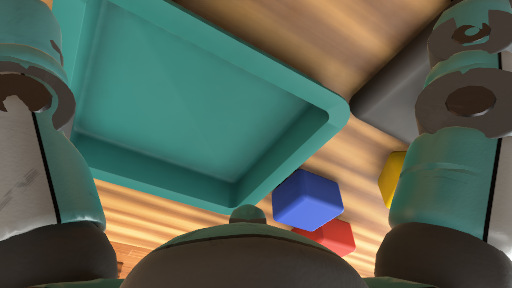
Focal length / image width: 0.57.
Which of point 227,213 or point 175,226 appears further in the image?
point 175,226

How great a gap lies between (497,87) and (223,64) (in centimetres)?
30.1

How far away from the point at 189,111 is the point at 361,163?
283mm

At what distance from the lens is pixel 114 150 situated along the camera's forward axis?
1.407 ft

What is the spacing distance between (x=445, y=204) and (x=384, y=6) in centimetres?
29.9

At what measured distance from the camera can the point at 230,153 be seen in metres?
0.458

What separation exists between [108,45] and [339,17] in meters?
0.247

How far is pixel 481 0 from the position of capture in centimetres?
8.7

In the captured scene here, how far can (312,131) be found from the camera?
0.359 m

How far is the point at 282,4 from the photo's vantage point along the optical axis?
0.975 feet

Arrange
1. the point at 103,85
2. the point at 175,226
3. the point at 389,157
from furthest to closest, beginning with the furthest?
the point at 175,226
the point at 389,157
the point at 103,85

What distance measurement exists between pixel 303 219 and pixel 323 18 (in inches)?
12.44

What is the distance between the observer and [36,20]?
8.3cm

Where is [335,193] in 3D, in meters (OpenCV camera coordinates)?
(0.131, 0.081, 0.493)

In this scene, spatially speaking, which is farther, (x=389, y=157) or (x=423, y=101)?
(x=389, y=157)

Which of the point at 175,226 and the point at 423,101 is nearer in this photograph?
the point at 423,101

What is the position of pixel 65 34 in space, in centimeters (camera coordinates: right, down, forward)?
(-16.5, -9.5, 26.0)

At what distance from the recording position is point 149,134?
42.5 cm

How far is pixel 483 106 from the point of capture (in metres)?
0.066

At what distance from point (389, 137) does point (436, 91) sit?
15.58 inches

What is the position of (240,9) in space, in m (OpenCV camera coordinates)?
(-0.016, -0.135, 0.300)

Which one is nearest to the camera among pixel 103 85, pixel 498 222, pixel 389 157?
pixel 498 222

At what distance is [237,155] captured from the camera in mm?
461
